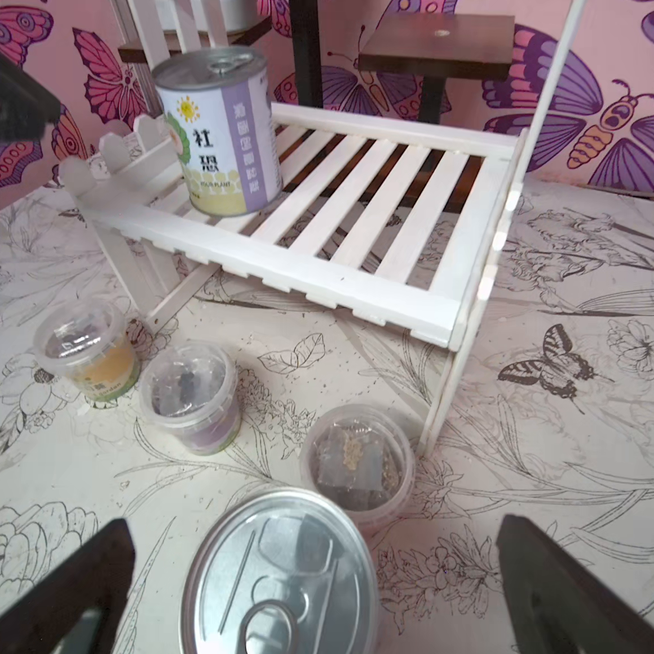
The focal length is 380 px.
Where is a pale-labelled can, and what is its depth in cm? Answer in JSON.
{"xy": [211, 83], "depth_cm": 22.4}
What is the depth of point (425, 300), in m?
0.20
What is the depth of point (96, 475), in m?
0.31
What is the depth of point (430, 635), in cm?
22.8
